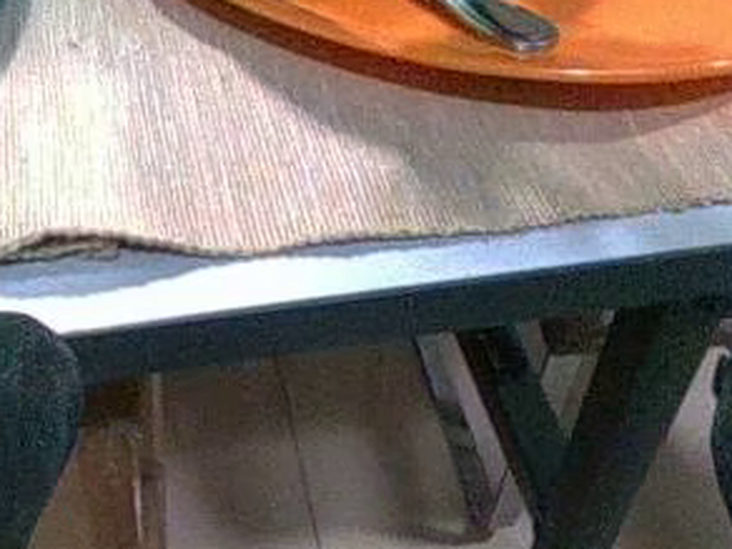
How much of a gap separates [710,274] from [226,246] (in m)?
0.106

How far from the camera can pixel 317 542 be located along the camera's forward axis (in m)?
0.873

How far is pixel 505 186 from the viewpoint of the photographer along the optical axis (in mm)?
225

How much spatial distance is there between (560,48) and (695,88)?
0.122ft

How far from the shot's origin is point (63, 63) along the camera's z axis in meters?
0.238

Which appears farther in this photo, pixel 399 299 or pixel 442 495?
pixel 442 495

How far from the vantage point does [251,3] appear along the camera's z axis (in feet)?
0.800

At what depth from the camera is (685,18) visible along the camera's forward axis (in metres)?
0.265

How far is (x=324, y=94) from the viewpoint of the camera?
23.9cm

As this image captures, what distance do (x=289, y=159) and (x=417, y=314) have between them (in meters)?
0.045

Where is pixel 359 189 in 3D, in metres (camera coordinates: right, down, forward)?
(-0.002, -0.018, 0.220)

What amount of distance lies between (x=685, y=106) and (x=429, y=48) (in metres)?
0.065

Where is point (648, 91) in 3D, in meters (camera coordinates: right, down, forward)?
(0.068, -0.044, 0.252)

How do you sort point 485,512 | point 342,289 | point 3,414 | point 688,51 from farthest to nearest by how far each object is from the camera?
point 485,512, point 688,51, point 342,289, point 3,414

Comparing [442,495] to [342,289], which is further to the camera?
[442,495]

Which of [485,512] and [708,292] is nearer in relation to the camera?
[708,292]

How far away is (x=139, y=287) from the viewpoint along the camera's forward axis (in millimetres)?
196

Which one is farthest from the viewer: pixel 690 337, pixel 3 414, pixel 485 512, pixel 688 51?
pixel 485 512

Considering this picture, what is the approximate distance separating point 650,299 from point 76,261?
0.124 metres

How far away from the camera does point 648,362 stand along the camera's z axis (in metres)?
0.325

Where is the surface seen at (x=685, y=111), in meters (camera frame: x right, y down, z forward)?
(0.077, -0.039, 0.250)

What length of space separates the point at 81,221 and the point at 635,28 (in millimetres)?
146

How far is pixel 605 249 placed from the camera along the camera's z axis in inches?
8.55
